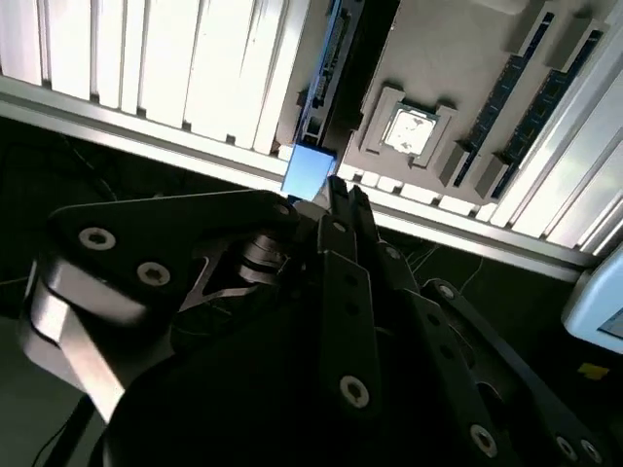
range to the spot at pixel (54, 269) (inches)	2.7
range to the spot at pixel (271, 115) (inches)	13.0
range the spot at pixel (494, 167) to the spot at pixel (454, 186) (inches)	1.5
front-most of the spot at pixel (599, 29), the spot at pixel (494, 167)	spot at pixel (599, 29)
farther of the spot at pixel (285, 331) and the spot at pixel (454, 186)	spot at pixel (454, 186)
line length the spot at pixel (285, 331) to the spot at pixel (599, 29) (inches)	12.3
